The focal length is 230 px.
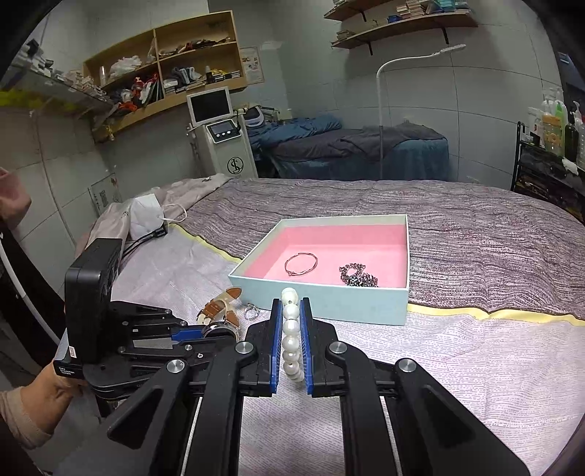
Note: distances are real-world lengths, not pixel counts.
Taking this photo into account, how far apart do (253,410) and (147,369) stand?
0.09 metres

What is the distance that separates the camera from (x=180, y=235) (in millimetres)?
498

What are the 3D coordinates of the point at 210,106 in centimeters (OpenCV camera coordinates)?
(-65.8, -111.8, 145.2)

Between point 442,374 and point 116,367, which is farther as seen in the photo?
point 442,374

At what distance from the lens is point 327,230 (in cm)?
34.0

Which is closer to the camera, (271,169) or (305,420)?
(305,420)

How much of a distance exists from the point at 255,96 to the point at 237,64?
980 millimetres

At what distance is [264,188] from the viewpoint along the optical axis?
0.67m

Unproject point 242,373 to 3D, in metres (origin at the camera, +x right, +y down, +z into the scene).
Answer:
(-0.017, 0.044, 0.069)

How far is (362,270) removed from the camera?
0.28m

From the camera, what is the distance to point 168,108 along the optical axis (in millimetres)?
1419

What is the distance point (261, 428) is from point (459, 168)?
61.86 inches

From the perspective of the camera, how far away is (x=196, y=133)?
1.44 meters

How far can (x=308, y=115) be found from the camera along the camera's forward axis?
92.46 inches

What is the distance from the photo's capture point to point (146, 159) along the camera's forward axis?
5.212 ft

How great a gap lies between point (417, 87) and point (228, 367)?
1.70 metres

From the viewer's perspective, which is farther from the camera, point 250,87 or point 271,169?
point 250,87

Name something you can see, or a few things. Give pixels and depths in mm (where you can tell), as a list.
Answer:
- box [322, 304]: 215 mm
- white mask [146, 216]: 493 mm
- pearl bracelet [291, 339]
